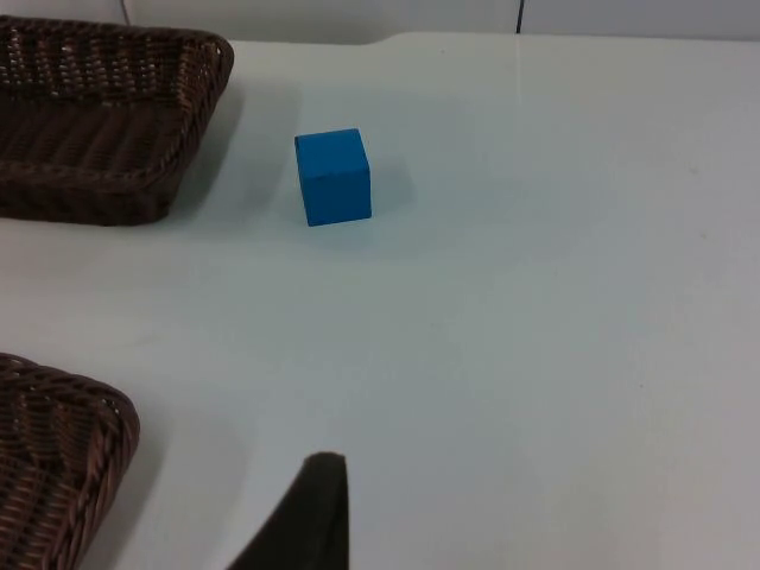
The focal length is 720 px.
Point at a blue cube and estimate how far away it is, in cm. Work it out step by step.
Position in the image: (334, 166)
Endpoints: (328, 131), (341, 221)
Apparent size = √((341 - 328)² + (221 - 131)²) = 91 px
True size ≈ 6.6 cm
Distance = focal length · true size / apparent size = 720 · 6.6 / 91 = 52.2 cm
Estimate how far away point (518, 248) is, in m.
0.531
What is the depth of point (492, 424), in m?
0.436
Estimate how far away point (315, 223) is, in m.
0.547
